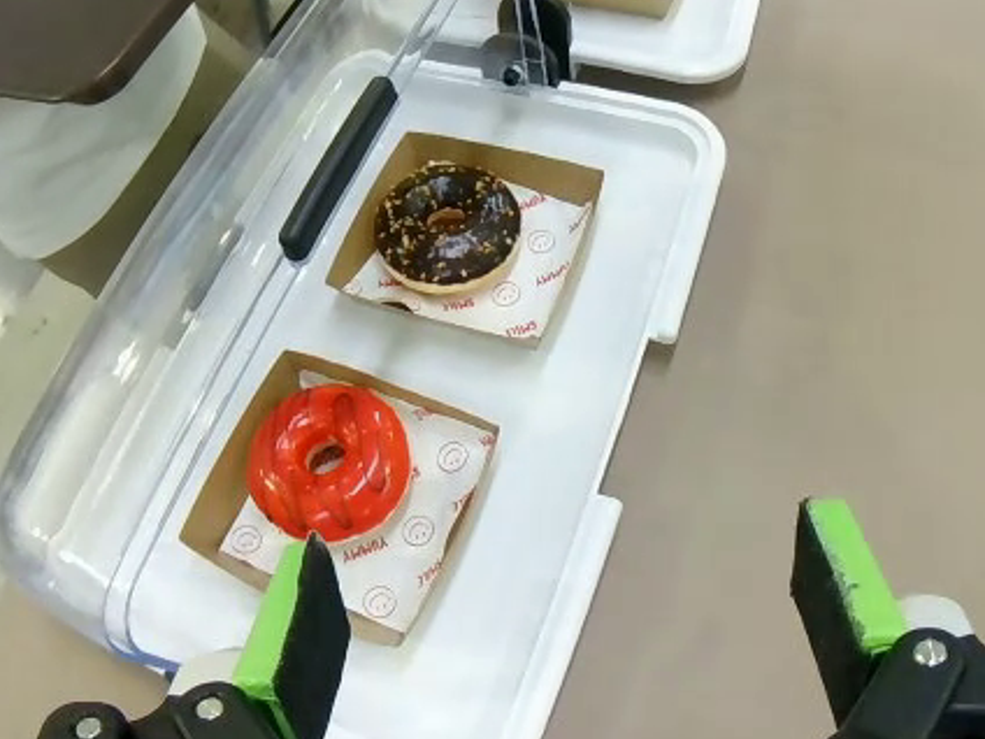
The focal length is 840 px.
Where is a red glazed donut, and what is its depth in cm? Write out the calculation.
Location: (340, 500)
Edges: (252, 450), (410, 475)
Size in the image = sqrt((410 - 252)**2 + (475 - 450)**2) = 160 px
Physical size ~ 9.0 cm
Depth = focal length * physical size / size in the image = 840 * 9.0 / 160 = 47.2 cm
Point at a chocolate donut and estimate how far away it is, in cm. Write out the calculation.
Location: (449, 224)
Edges: (375, 228), (519, 228)
Size in the image = 519 - 375 = 144 px
Physical size ~ 9.1 cm
Depth = focal length * physical size / size in the image = 840 * 9.1 / 144 = 53.1 cm
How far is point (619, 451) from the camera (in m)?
0.469
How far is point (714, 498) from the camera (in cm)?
44.9
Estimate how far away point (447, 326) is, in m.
0.513
